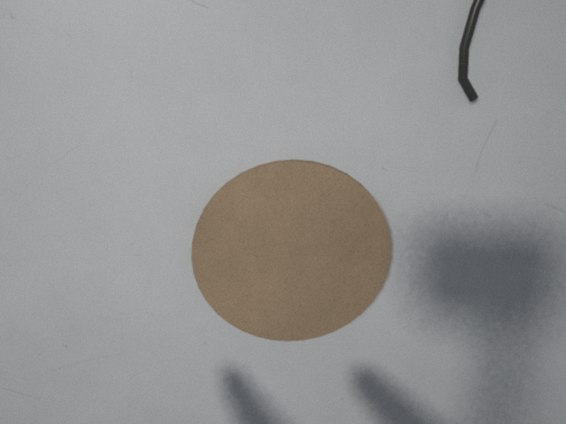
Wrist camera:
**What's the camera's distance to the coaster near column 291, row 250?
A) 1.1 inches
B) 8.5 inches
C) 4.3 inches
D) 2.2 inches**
B

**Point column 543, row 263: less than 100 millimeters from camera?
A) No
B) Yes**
A

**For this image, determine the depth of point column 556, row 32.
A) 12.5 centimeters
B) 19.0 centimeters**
B

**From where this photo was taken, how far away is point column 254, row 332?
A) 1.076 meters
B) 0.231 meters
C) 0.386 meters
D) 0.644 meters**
B

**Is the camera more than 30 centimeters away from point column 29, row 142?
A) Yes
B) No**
B

